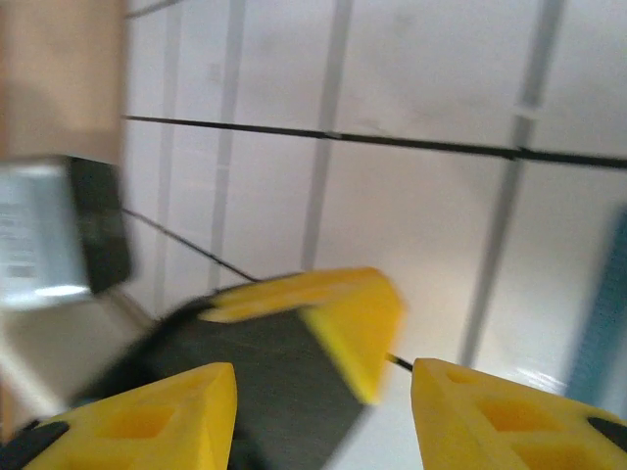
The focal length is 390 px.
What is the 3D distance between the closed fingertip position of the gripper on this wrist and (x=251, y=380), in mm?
24

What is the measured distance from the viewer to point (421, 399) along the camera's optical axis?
84mm

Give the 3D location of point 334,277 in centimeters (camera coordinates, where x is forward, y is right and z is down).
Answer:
(14.2, 0.8, 1.4)

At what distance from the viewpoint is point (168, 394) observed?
0.075 metres

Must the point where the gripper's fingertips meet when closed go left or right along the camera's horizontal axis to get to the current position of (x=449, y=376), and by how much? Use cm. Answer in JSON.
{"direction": "right", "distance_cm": 2.5}

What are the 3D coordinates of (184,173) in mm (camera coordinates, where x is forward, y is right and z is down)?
(328, -109, -56)

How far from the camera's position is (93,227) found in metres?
0.114

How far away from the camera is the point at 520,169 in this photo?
0.461 feet

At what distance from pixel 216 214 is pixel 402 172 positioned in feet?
0.542

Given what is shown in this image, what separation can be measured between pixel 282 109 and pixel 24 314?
0.171 meters

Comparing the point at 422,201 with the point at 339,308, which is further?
the point at 422,201

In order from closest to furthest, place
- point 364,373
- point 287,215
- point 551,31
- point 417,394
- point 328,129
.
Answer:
1. point 417,394
2. point 364,373
3. point 551,31
4. point 328,129
5. point 287,215

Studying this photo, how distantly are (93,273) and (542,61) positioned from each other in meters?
0.161

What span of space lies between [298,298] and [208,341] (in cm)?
3.1

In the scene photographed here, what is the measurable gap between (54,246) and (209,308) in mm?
50

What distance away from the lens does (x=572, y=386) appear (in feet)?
0.427

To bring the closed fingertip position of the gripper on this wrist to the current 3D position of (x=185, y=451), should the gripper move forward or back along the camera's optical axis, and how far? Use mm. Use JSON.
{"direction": "back", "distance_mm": 30}

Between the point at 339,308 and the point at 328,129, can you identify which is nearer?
the point at 339,308

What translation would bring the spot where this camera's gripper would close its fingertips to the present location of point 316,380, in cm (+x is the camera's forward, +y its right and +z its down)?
(1.5, -0.1, 0.5)

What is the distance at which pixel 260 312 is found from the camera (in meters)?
0.115

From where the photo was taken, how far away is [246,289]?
0.148m

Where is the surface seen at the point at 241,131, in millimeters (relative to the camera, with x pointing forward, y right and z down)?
(265, -49, -74)

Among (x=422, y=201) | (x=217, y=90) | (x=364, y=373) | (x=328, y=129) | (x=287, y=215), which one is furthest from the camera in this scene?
(x=217, y=90)

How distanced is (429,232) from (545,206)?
46 millimetres

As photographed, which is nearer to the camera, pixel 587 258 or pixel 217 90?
pixel 587 258

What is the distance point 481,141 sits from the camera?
15.0 cm

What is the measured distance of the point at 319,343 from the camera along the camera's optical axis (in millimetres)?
108
